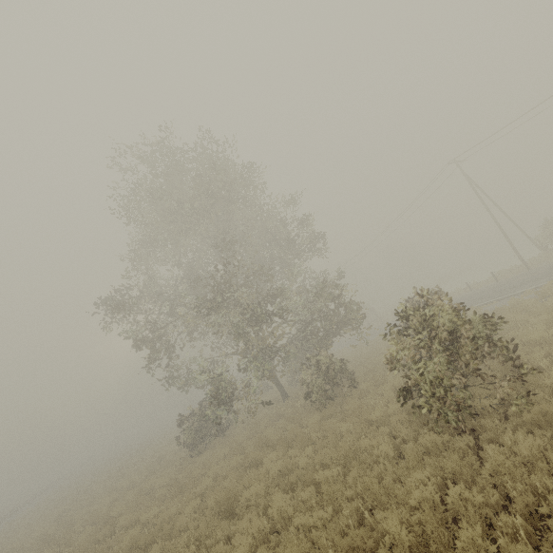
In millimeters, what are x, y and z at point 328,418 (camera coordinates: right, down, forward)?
(2108, 5807, 12637)

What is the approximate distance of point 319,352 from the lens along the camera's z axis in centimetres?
1576

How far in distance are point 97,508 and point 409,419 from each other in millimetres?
17569

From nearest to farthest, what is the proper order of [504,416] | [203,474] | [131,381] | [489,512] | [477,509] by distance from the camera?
1. [489,512]
2. [477,509]
3. [504,416]
4. [203,474]
5. [131,381]

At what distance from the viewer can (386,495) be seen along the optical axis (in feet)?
20.5

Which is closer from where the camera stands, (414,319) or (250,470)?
(414,319)

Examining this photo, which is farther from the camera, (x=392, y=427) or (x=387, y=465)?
(x=392, y=427)

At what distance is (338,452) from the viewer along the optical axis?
29.4 feet

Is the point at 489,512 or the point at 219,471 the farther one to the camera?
the point at 219,471

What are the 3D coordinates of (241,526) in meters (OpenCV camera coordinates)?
(-0.86, 6.13, 7.65)

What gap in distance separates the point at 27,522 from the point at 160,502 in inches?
840

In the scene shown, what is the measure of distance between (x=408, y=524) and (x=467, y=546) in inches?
40.6

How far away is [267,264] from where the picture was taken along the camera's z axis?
71.1 feet

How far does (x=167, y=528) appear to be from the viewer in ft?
31.3

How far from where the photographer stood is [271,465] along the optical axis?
10392 millimetres

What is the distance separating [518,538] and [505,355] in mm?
4764

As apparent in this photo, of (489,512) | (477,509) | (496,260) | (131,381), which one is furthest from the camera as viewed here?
(131,381)

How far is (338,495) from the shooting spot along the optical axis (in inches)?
264

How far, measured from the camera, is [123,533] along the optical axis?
1093 cm

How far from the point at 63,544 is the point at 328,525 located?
15.3m
